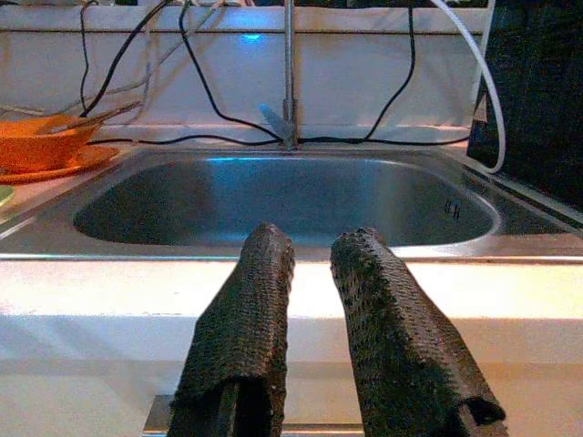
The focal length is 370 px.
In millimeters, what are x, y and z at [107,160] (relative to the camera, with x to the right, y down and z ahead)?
(-290, -85, 580)

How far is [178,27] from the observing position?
62.0 centimetres

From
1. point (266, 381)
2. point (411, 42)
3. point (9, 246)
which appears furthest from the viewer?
point (411, 42)

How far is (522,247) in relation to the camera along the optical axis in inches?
11.67

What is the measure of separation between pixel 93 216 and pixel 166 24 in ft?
1.251

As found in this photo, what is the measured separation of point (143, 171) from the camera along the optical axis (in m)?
0.567

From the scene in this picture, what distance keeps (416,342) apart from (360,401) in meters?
0.027

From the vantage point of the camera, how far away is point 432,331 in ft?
0.207

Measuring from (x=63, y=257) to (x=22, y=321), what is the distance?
2.75 inches

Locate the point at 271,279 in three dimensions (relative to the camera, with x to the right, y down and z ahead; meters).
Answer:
(-0.003, 0.013, 0.074)

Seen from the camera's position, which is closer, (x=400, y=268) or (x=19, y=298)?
(x=400, y=268)

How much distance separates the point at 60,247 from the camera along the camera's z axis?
303 millimetres

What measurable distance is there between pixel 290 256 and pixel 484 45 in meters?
0.589

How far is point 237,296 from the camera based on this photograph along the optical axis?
0.070 m

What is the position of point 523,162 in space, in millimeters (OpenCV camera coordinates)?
(297, -65, 455)

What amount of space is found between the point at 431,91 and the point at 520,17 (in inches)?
8.95

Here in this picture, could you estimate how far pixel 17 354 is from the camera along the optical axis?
0.747 ft

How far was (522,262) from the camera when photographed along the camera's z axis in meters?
0.275

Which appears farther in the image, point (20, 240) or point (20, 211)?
point (20, 211)

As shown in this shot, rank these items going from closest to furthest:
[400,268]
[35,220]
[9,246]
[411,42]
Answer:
[400,268], [9,246], [35,220], [411,42]

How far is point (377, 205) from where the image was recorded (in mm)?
627

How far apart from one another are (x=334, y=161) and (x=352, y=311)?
556 millimetres

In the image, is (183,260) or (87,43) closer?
(183,260)
